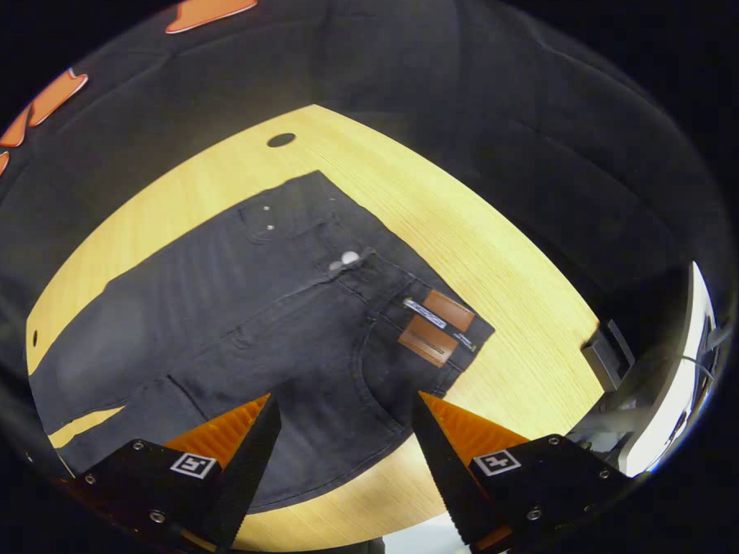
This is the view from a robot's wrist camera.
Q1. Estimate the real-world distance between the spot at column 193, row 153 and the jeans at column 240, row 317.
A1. 47.4 centimeters.

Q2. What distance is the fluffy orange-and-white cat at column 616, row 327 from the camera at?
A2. Fluffy orange-and-white cat not found.

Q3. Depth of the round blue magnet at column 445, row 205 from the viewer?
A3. Can't see any round blue magnet.

